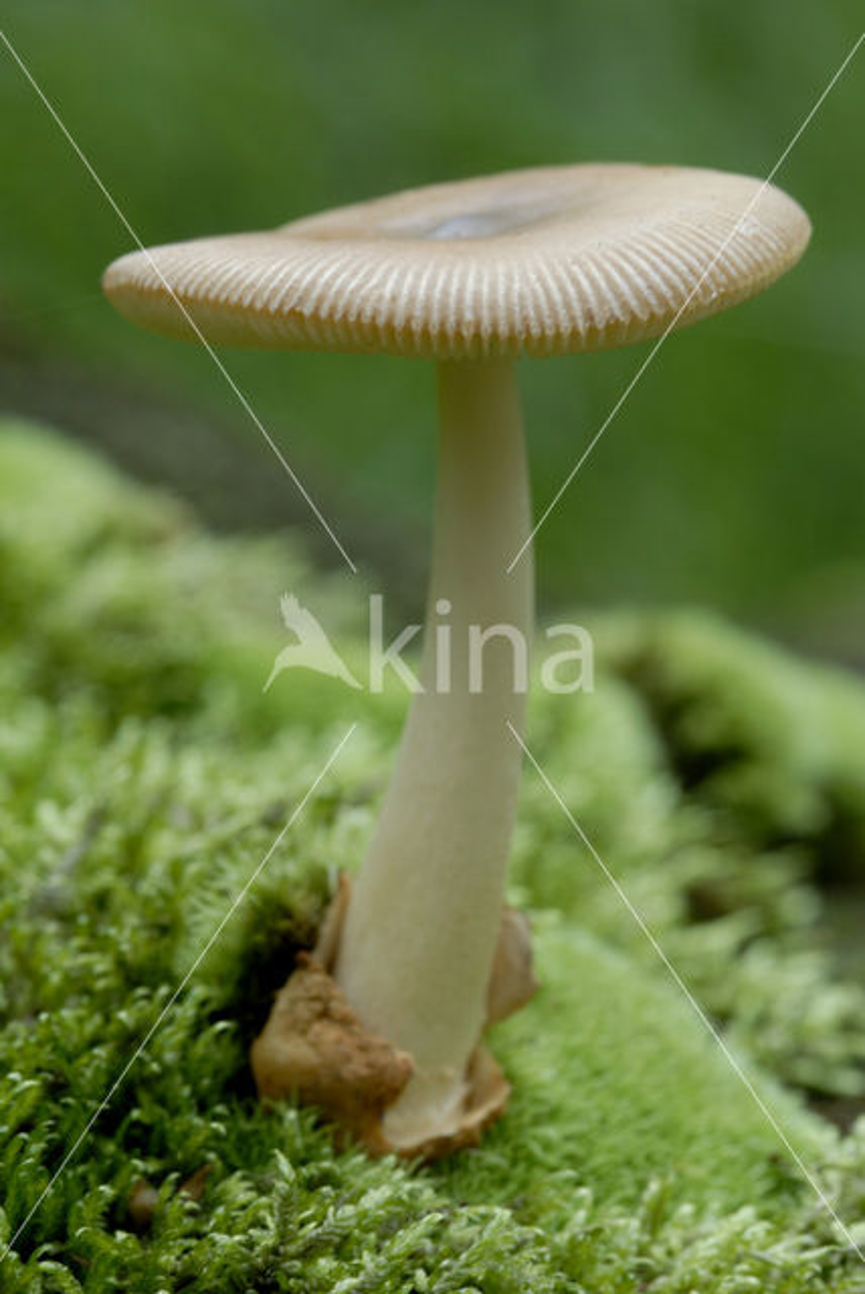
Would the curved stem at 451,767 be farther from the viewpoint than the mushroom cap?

Yes

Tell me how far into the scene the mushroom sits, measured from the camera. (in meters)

0.206

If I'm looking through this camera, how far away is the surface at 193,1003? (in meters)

0.208

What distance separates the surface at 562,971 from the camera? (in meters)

0.254

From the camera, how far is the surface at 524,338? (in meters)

0.170

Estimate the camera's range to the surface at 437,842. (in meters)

0.208

